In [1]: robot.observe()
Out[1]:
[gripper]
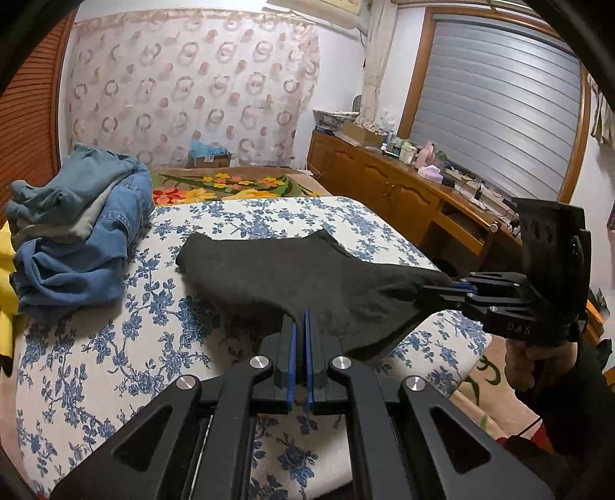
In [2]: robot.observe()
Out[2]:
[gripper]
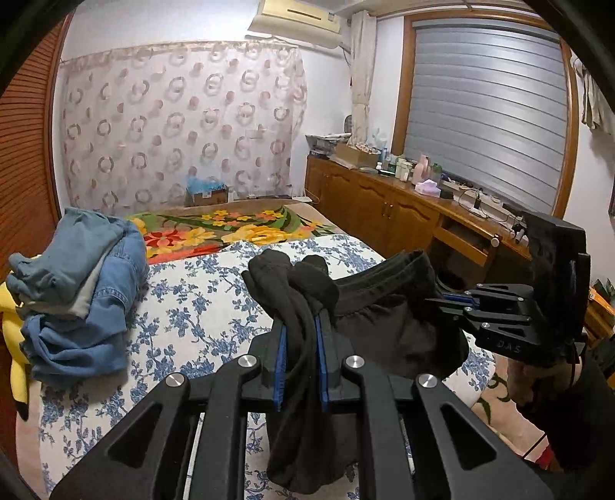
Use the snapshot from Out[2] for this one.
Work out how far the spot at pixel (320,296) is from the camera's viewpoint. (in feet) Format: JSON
{"estimate_ft": 0.4}
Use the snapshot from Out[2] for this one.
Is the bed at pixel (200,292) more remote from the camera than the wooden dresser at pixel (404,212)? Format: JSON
{"estimate": false}
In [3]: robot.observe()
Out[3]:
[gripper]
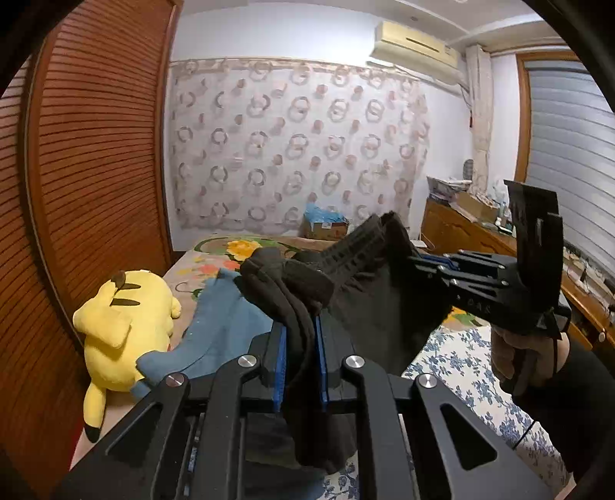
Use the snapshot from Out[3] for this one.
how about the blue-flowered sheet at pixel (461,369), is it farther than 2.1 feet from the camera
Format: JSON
{"estimate": false}
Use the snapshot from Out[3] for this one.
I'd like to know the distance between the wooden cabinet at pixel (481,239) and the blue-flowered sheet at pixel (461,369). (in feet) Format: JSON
{"estimate_ft": 4.9}
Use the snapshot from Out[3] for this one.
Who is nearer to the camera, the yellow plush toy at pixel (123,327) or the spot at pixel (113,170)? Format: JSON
{"estimate": "yellow plush toy at pixel (123,327)"}
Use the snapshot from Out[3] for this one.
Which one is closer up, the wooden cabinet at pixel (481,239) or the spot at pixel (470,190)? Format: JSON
{"estimate": "wooden cabinet at pixel (481,239)"}
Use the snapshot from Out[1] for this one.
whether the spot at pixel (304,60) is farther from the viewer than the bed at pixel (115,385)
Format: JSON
{"estimate": true}
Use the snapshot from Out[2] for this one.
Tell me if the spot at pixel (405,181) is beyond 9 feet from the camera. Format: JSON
{"estimate": false}
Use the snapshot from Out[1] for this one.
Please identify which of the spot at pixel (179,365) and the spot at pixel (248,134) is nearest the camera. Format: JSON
{"estimate": "spot at pixel (179,365)"}
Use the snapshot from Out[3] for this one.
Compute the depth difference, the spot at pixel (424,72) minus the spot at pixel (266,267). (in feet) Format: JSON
{"estimate_ft": 4.3}
